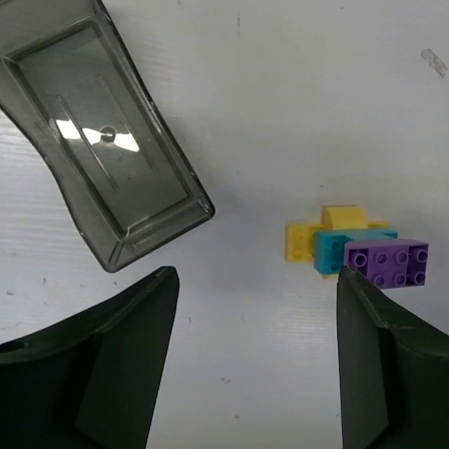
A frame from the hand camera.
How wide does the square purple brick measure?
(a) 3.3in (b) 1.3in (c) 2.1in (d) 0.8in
b
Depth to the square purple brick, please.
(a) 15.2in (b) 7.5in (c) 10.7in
c
